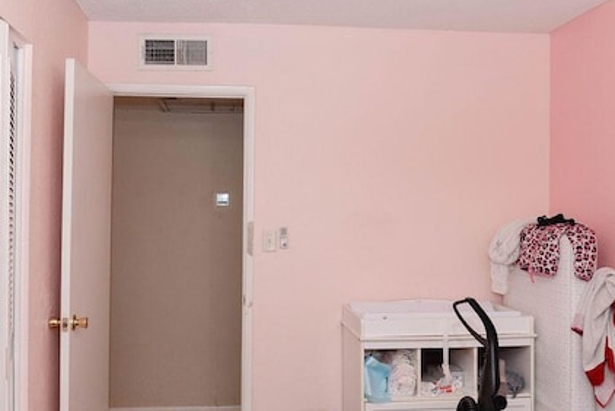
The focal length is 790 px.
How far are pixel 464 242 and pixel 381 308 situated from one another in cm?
62

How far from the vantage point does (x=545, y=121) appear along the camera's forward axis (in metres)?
4.44

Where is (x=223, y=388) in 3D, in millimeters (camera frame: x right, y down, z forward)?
(-602, 1315, 5688)

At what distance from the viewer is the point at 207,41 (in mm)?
4324

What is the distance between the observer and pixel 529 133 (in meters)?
4.43

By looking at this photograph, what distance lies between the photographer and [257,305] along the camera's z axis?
14.1ft

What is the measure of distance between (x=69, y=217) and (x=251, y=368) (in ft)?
4.79

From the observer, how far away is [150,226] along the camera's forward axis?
5697 mm

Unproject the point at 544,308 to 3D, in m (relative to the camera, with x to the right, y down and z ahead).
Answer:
(1.16, 0.50, 3.80)

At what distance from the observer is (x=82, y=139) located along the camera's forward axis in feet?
11.4

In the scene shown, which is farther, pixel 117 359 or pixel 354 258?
pixel 117 359

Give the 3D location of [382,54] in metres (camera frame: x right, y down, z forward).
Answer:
(0.42, -0.83, 4.39)

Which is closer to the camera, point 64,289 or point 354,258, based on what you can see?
point 64,289

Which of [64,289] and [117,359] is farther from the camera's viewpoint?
[117,359]

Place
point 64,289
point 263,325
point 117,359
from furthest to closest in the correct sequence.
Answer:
point 117,359, point 263,325, point 64,289

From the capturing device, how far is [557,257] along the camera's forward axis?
144 inches

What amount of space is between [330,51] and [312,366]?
5.66ft

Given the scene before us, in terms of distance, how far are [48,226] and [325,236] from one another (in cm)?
153

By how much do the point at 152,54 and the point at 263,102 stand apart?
0.63m

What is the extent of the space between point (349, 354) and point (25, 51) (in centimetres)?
212

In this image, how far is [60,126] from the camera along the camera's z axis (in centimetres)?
358

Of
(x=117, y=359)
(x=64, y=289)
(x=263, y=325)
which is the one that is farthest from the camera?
(x=117, y=359)

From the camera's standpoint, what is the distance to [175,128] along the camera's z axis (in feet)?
18.7
